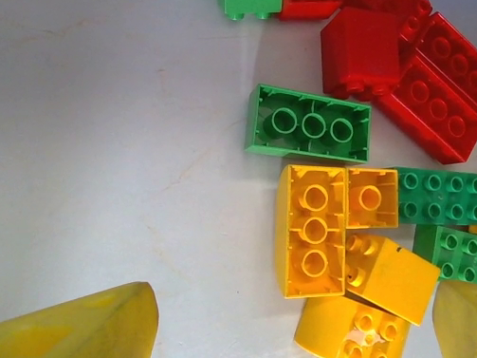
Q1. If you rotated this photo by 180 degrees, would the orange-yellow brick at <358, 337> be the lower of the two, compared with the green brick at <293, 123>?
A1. No

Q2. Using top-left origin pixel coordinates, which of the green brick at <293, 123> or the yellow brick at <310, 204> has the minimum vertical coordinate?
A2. The green brick

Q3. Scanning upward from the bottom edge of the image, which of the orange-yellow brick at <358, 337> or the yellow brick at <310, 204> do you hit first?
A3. The orange-yellow brick

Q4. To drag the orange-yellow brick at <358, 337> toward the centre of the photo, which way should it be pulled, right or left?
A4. Left

